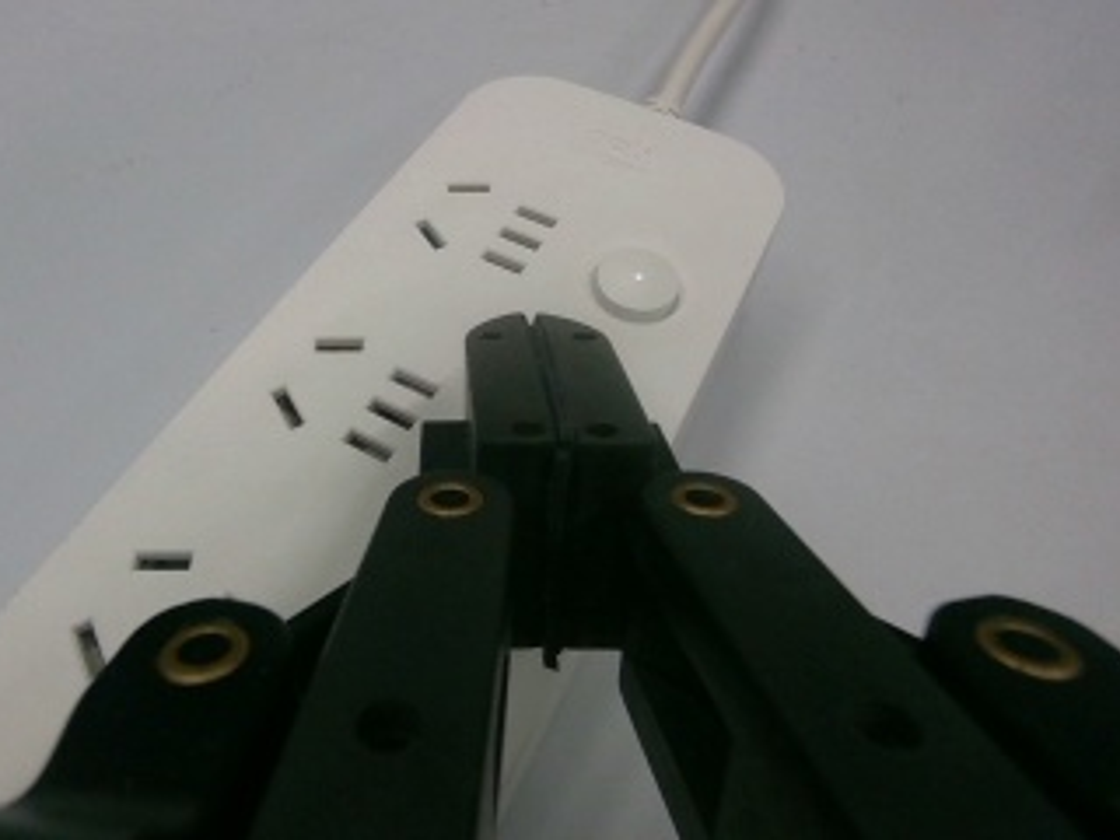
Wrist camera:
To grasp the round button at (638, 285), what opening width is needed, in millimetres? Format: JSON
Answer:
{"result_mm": 15}
